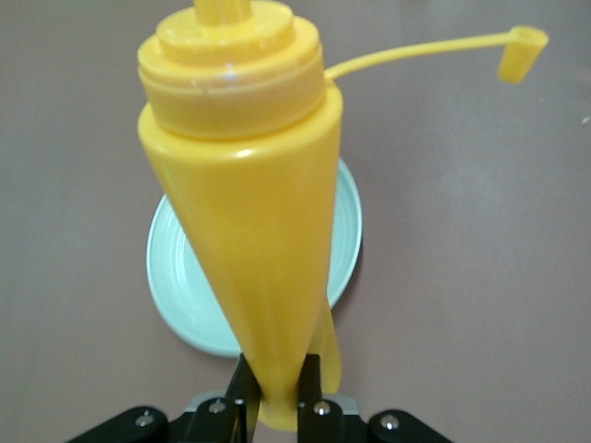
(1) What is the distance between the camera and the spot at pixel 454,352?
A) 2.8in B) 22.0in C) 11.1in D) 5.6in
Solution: C)
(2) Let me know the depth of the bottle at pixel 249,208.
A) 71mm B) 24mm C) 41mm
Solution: A)
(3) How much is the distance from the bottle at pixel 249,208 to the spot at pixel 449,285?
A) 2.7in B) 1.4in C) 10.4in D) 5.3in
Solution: C)
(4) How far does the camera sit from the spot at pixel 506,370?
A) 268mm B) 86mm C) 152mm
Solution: A)
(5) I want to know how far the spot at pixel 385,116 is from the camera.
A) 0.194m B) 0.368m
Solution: B)
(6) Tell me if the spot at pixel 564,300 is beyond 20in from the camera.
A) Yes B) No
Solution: B)
